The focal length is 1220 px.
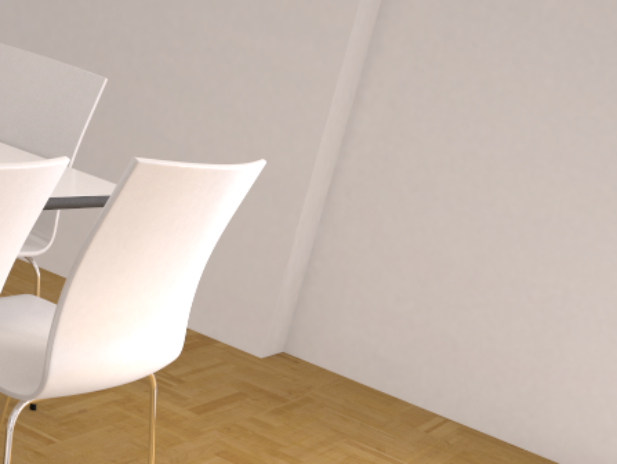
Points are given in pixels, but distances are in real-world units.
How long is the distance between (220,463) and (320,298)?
1289mm

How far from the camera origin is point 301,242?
4418mm

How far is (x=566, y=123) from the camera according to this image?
4.12 m

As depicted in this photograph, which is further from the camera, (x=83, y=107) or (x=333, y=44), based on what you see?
(x=333, y=44)

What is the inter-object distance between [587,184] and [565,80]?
0.35 m

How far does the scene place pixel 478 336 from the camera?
4273 millimetres

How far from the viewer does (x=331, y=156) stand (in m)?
4.42

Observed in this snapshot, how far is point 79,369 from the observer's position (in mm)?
2167

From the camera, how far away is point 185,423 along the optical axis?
3551 millimetres

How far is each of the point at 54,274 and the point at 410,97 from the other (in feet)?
5.12

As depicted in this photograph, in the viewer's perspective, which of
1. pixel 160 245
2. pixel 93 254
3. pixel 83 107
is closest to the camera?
pixel 93 254

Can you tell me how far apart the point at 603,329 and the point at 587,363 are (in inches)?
5.1

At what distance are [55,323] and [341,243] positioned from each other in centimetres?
245

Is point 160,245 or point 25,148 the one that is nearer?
point 160,245

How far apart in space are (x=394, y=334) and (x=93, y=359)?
2324 millimetres

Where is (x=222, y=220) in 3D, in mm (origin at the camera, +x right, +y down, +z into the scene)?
(-169, -23, 2412)

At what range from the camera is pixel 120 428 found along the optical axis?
336 cm

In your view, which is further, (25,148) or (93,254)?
(25,148)

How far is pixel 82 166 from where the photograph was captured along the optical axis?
4718mm

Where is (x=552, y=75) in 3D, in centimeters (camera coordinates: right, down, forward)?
(80, -51, 413)

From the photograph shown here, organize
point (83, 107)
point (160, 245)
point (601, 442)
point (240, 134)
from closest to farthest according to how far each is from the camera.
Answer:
point (160, 245) → point (83, 107) → point (601, 442) → point (240, 134)

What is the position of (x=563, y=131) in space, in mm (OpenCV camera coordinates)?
(838, -326, 4126)

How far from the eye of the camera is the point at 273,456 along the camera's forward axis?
349 cm
